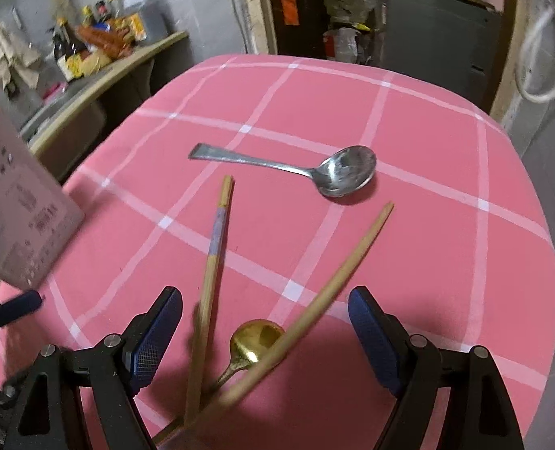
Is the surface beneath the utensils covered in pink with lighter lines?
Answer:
Yes, the surface is pink with lighter lines crossing it.
In this picture, how far from the camera is the gold spoon at column 253, row 346, in meters? Tell me briefly.
Answer:
0.113 m.
The point at column 311, row 83 is less than 0.12 m from camera, true?
Answer:
no
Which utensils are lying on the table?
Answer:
A silver-coloured spoon, a gold-coloured spoon and two chopstick-like sticks are lying on the table.
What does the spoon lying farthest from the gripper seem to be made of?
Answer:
Shiny, silver-coloured metal.
What's the camera's distance to the spot at column 334, row 283, in meters? Tell me briefly.
Answer:
Close to 0.125 m.
Which has more distance from the camera: the point at column 164, row 361 or the point at column 467, row 157? Tell me briefly.
Answer:
That's the point at column 467, row 157.
